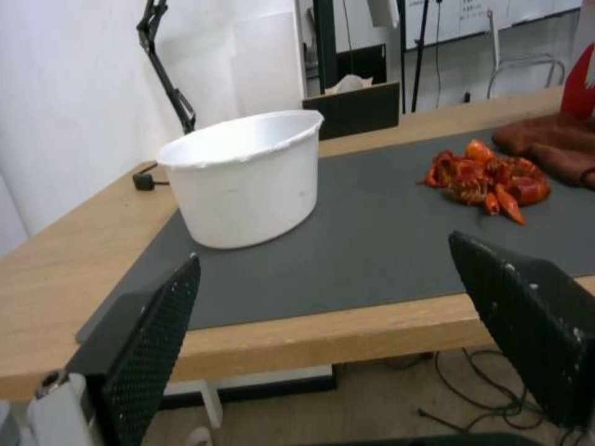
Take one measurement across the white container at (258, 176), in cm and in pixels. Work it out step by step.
Physical size ~ 18.2 cm
Opposite edges: (177, 201), (317, 159)
Size in the image = sqrt((317 - 177)**2 + (201 - 159)**2) = 146 px
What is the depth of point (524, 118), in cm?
66.4
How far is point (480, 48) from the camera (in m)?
2.403
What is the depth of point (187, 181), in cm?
34.3
